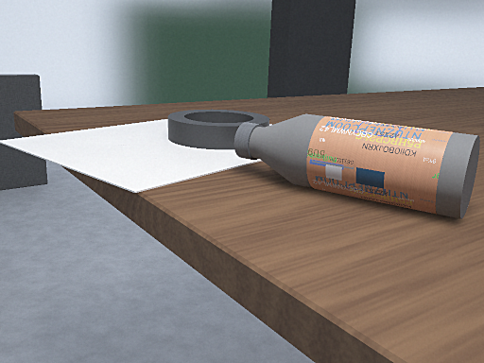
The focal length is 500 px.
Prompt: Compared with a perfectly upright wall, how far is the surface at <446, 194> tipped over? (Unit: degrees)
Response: 14

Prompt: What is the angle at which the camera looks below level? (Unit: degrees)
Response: 16

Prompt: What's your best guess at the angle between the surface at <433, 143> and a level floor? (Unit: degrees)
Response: 36

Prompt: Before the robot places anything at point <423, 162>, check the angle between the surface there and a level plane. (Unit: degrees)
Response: 66

